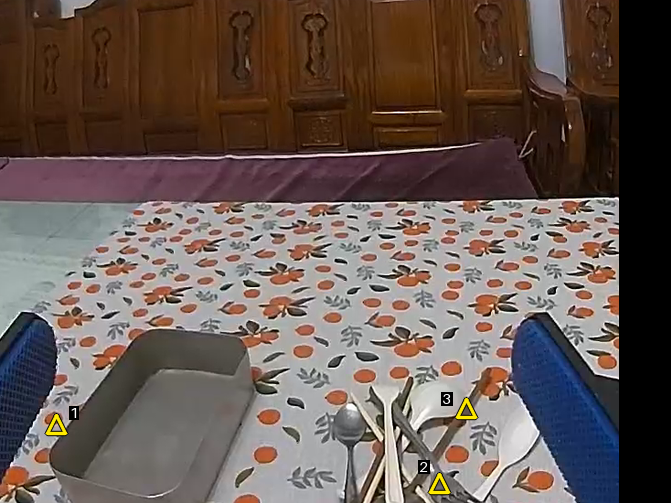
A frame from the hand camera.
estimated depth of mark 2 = 42.8 centimetres
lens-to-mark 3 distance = 50.4 centimetres
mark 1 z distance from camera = 51.4 centimetres
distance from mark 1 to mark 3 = 40.0 centimetres
